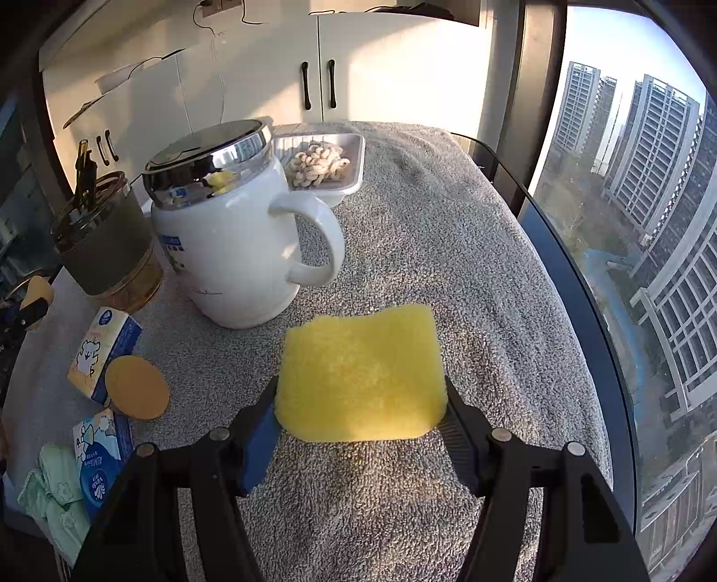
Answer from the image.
The yellow sponge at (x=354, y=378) is the target; the vertical direction the grey towel at (x=431, y=235) needs to travel in the image is down.
Looking at the image, the yellow sponge is positioned relative to the white ribbed tray at (x=332, y=193) in this vertical direction: down.
the depth move for the yellow sponge to reach the grey towel at (x=431, y=235), relative to the camera, is farther
